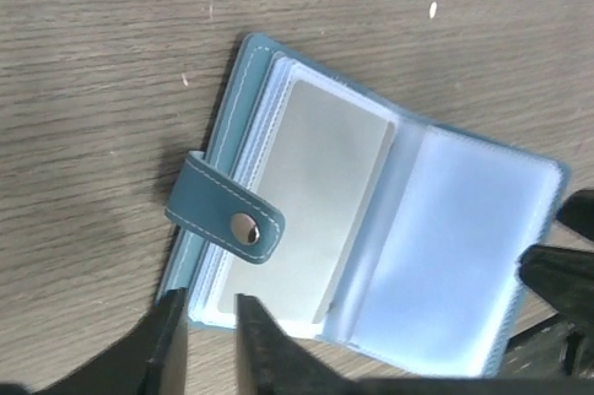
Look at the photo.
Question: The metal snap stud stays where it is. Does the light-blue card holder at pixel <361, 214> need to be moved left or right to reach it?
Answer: left

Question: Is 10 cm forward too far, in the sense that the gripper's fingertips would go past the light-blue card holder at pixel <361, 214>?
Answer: yes

